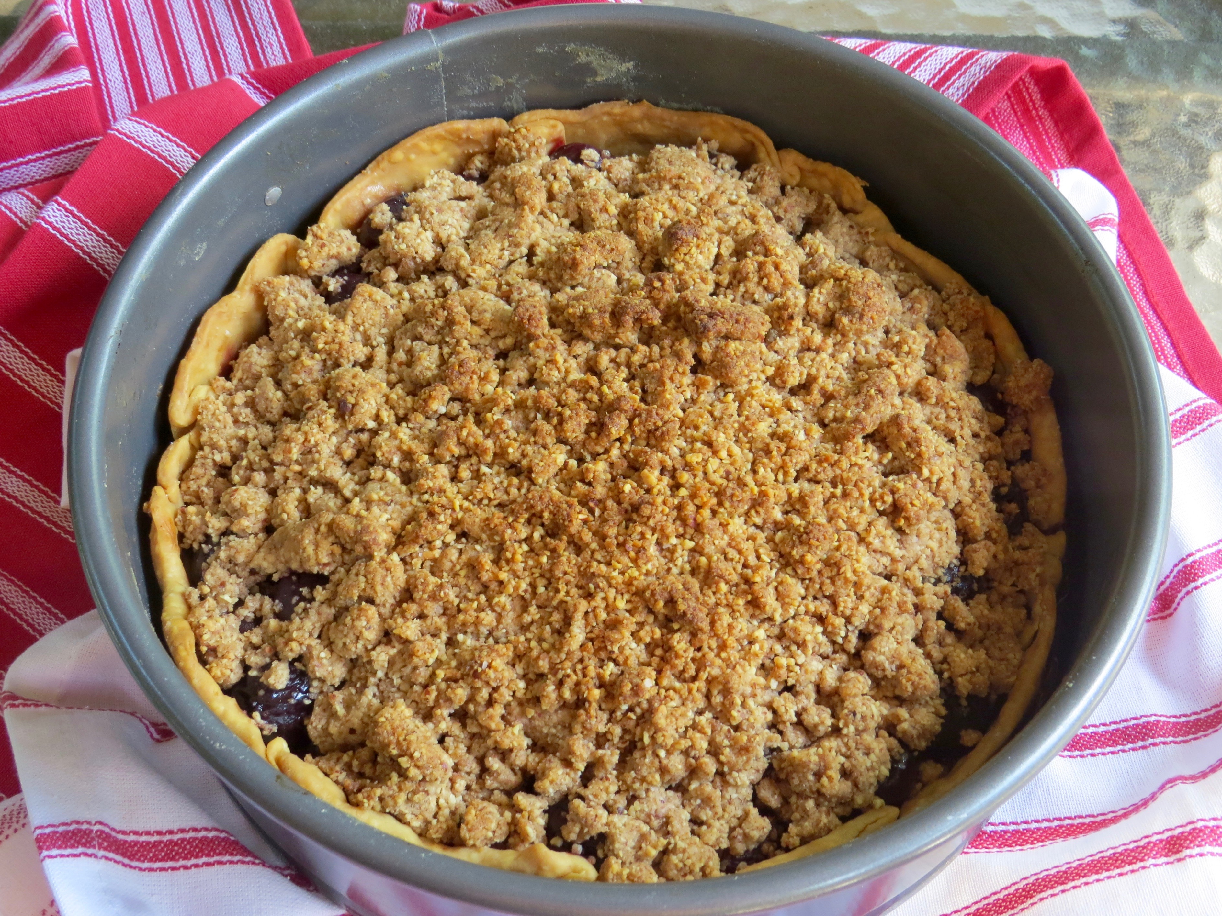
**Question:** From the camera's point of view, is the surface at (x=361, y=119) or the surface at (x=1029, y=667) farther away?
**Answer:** surface at (x=361, y=119)

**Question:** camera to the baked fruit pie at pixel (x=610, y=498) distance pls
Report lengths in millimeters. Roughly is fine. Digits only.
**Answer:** 367

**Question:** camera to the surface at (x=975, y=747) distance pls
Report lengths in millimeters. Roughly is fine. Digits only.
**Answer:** 356

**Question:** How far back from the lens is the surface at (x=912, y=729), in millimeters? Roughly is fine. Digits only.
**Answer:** 354

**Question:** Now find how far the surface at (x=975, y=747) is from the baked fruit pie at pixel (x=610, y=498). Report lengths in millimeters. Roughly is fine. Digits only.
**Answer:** 104

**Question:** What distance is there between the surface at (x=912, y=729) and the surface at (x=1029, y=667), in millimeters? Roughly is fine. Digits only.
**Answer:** 35

